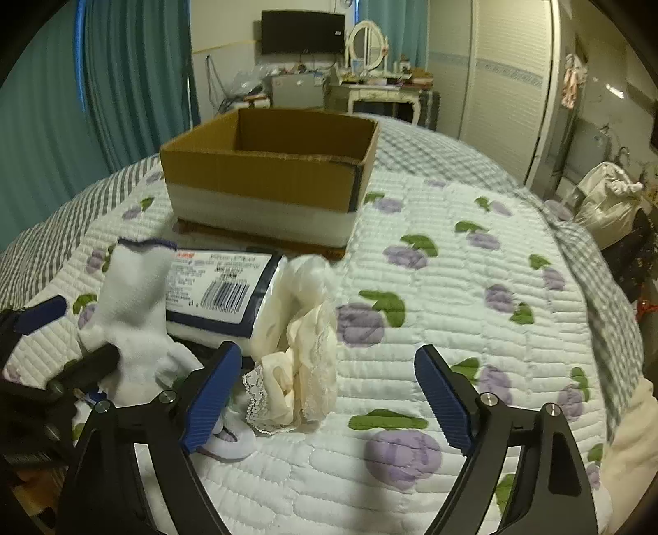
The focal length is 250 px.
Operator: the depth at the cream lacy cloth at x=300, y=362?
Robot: 140 mm
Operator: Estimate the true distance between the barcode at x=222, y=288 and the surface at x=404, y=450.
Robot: 151 mm
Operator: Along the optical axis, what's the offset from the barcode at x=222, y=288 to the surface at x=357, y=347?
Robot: 31 mm
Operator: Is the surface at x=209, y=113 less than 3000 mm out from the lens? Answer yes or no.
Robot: Yes
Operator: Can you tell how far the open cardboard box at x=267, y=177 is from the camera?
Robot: 200 mm
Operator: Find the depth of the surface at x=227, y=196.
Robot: 221 mm
